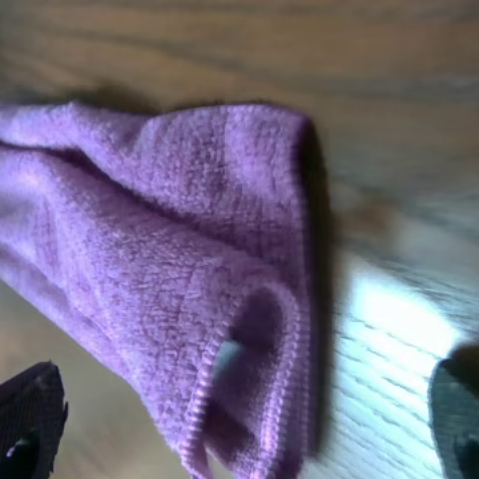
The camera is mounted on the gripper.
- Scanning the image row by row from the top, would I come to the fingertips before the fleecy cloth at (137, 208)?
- No.
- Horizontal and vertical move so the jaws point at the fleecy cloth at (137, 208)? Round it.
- 4 cm to the left / 2 cm up.
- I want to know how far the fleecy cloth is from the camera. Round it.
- Approximately 15 cm.
